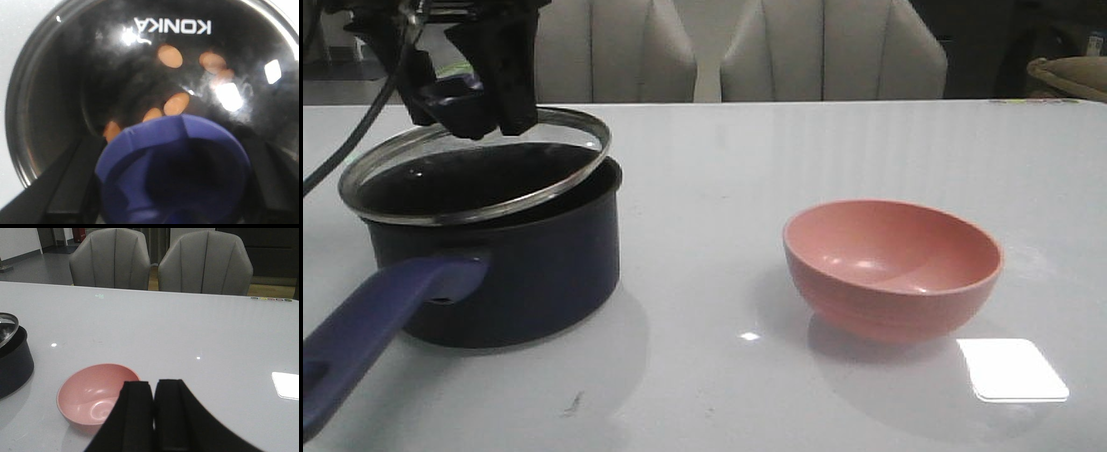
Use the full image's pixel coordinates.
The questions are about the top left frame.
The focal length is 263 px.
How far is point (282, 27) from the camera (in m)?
0.167
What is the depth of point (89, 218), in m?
0.081
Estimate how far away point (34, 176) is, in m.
0.162
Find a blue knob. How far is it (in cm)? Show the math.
Pixel: (172, 175)
Endpoints: (96, 174), (249, 174)
Size in pixels = 249 − 96 = 153 px
True size ≈ 5.2 cm
Distance = focal length × true size ÷ size in pixels = 263 × 5.2 ÷ 153 = 8.9 cm
